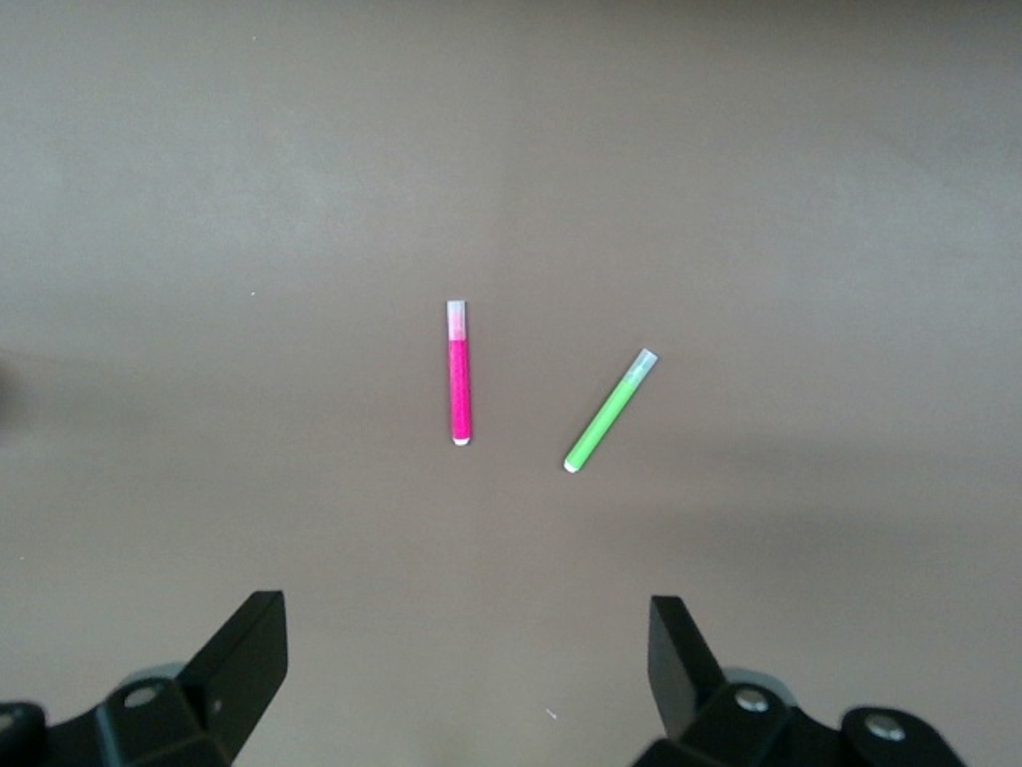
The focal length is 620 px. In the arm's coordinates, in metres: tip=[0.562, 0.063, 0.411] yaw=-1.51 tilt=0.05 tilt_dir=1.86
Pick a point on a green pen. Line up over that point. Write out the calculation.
Green pen: at (644, 363)
Spot straight below the gripper: (520, 393)
Error right in the image ~ 0.113 m
Error up in the image ~ 0.028 m
Image right, in the arm's axes = (cos(yaw), sin(yaw)) = (cos(-1.51), sin(-1.51)) = (0.061, -0.998)
Image up, in the arm's axes = (-sin(yaw), cos(yaw)) = (0.998, 0.061)
Move = error right * image right + error up * image up = 0.113 * (0.061, -0.998) + 0.028 * (0.998, 0.061) = (0.035, -0.111) m
Target = tip + move = (0.562, 0.063) + (0.035, -0.111) = (0.597, -0.048) m
Distance to move = sqrt(0.035**2 + (-0.111)**2) = 0.116 m
Lined up already (within 0.02 m)? 0.116 >= 0.02, so no
